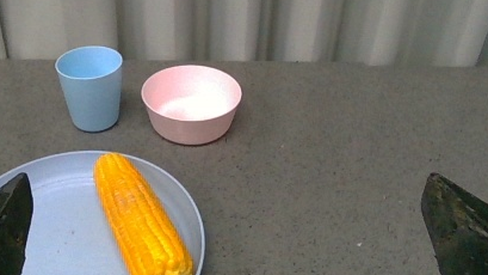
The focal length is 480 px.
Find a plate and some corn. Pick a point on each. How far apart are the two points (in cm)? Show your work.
Plate: pixel (55, 266), depth ≈ 40.6 cm
Corn: pixel (141, 226), depth ≈ 38.4 cm
Offset across the image ≈ 8.6 cm
Depth offset = 40.6 − 38.4 = 2.2 cm
Total distance = √(offset across the image² + depth offset²) = √(8.6² + 2.2²) = 8.9 cm
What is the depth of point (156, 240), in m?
0.371
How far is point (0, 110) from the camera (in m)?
0.616
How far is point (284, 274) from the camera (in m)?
0.402
